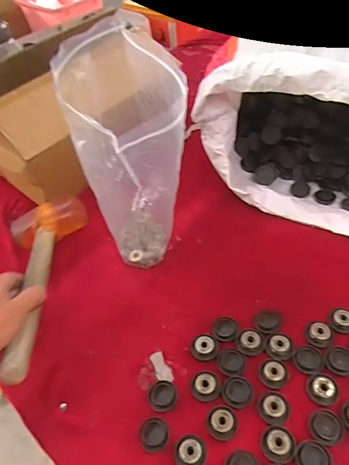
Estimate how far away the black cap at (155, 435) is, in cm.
38.3
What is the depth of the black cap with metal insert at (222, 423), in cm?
38.4
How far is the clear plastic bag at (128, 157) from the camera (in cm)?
49.8
